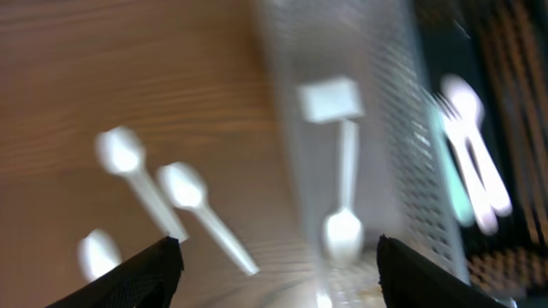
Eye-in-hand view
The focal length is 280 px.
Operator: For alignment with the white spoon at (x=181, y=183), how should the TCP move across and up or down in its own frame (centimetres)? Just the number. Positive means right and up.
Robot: -11.6, -11.0
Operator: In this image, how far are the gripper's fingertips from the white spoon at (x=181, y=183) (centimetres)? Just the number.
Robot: 27.2
